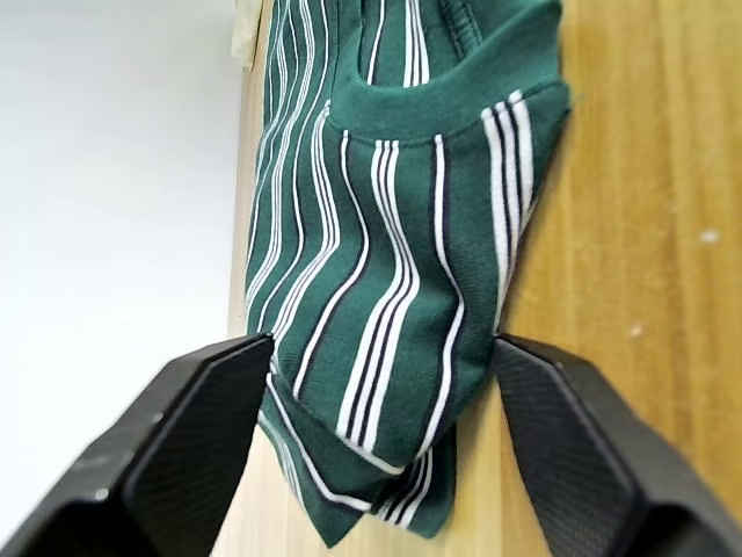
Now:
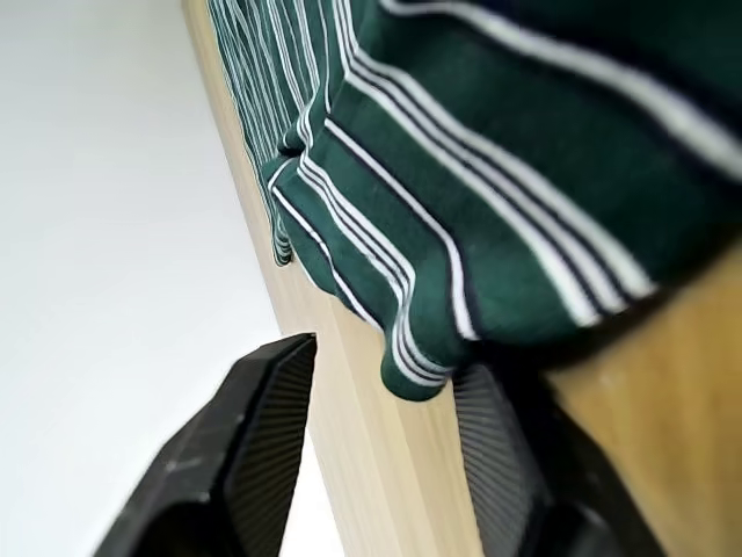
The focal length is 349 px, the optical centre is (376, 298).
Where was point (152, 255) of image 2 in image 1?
[125, 241]
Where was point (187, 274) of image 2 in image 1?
[152, 268]
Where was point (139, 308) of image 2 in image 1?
[91, 284]
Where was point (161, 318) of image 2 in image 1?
[109, 301]
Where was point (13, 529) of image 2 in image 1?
out of view
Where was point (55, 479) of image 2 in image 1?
out of view
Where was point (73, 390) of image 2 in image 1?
out of view
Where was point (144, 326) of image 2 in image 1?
[88, 304]
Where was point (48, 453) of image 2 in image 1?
out of view
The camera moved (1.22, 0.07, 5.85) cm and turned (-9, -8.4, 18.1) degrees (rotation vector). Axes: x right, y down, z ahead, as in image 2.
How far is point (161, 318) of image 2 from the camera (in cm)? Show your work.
In image 1: (109, 301)
Lens distortion: small
With the camera's turn undone = (109, 301) rotated by (9, 8.4, -18.1) degrees = (187, 317)
Disparity in x = 187 - 161 = 26 px
Pixels from centre = 187 - 376 = -189 px
Depth = (focal length * move right - pixels from centre * move ahead) / disparity = (349 * 1.22 - (-189) * 5.85) / 26 = (425.78 - (-1105.65)) / 26 = 1531.43 / 26 = 58.9 cm
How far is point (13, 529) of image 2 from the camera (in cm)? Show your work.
In image 1: out of view, so can't triangulate
Depth ~ 48.3 cm
